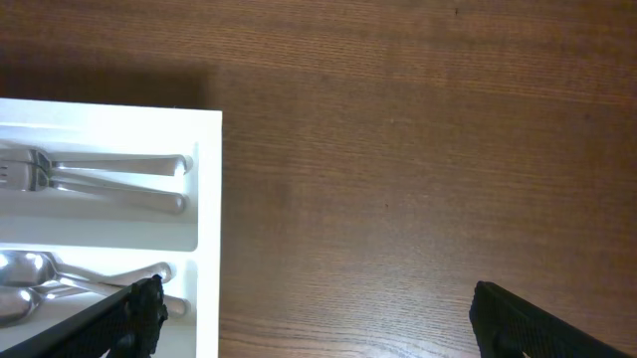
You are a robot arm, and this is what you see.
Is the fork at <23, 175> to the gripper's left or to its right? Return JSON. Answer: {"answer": "left"}
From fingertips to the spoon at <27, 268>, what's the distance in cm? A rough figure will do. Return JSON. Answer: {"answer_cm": 34}
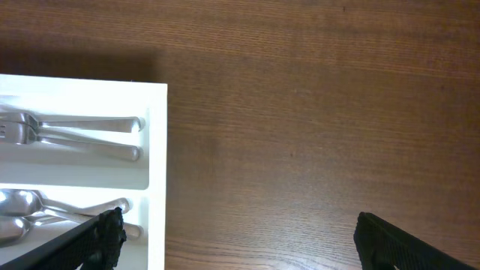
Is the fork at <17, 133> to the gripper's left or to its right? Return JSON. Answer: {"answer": "left"}
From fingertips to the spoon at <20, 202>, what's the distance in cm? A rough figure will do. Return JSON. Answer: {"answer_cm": 34}
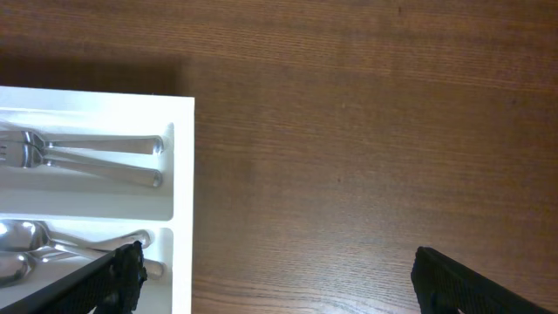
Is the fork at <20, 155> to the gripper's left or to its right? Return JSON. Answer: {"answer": "left"}
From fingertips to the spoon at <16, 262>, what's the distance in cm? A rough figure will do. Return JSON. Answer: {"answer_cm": 36}
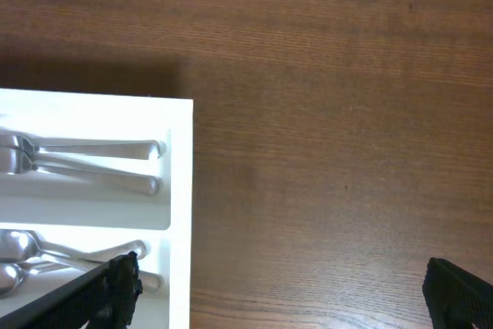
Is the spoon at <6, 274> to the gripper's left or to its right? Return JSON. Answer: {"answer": "left"}
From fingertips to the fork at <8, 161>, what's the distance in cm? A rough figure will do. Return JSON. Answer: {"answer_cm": 34}
